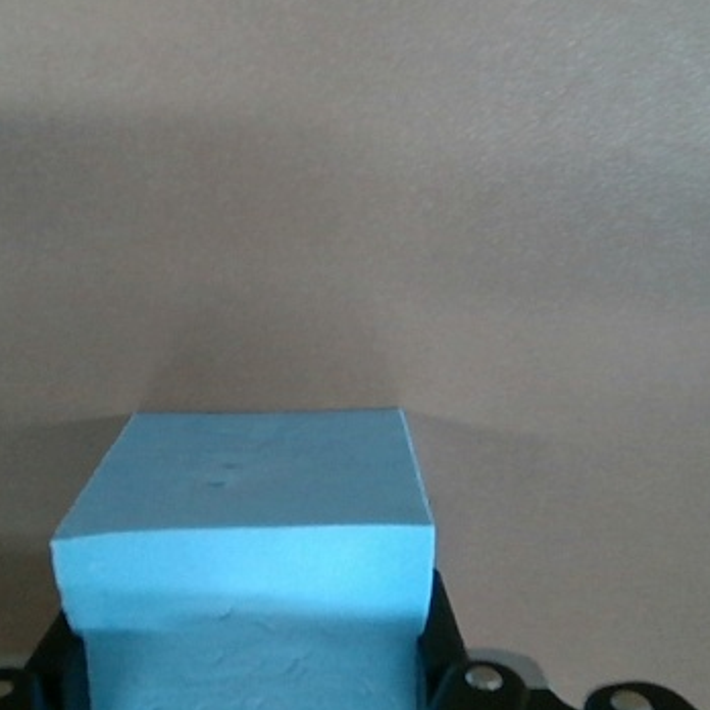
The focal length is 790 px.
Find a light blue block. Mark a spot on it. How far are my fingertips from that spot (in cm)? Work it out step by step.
Where the fingertips would meet: pixel (261, 604), depth ≈ 16.4 cm
Light blue block: pixel (247, 553), depth ≈ 12.3 cm
Forward = object depth - fingertip depth = 12.3 - 16.4 = -4.1 cm
Right of the fingertips ≈ 0.1 cm
Down from the fingertips ≈ -2.3 cm
Straight-line distance = √(forward² + right² + down²) = √((-4.1)² + 0.1² + (-2.3)²) = 4.7 cm
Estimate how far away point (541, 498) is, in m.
0.18
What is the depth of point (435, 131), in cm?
16.4
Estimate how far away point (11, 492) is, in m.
0.18
